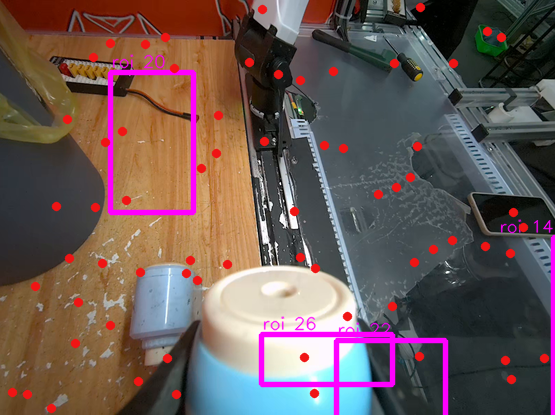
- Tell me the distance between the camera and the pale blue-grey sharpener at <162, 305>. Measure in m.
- 0.220 m
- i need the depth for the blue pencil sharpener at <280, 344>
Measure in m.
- 0.057 m
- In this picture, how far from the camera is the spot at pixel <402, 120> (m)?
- 0.505 m
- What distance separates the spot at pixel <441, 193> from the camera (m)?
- 0.432 m
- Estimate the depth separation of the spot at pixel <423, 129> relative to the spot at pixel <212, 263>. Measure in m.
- 0.175 m
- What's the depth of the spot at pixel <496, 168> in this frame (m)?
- 0.477 m
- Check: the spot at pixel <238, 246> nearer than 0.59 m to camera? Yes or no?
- yes
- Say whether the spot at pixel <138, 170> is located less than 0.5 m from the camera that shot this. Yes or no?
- yes
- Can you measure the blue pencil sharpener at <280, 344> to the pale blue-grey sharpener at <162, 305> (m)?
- 0.202 m
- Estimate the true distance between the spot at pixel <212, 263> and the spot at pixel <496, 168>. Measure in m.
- 0.581 m
